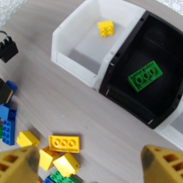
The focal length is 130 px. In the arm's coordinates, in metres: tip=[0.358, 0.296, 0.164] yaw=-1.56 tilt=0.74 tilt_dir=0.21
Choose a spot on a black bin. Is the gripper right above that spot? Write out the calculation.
Black bin: at (166, 42)
Going straight down, the gripper lands at: (107, 135)
Error right in the picture ≈ 0.138 m
Error up in the picture ≈ 0.178 m
Picture right, in the arm's axes = (cos(yaw), sin(yaw)) = (cos(-1.56), sin(-1.56)) = (0.011, -1.000)
Picture up, in the arm's axes = (-sin(yaw), cos(yaw)) = (1.000, 0.011)
Move = error right * picture right + error up * picture up = 0.138 * (0.011, -1.000) + 0.178 * (1.000, 0.011) = (0.180, -0.136) m
Target = tip + move = (0.358, 0.296) + (0.180, -0.136) = (0.538, 0.160) m
Distance to move = sqrt(0.180^2 + (-0.136)^2) = 0.226 m
Lined up (within 0.02 m)? 0.226 >= 0.02, so no
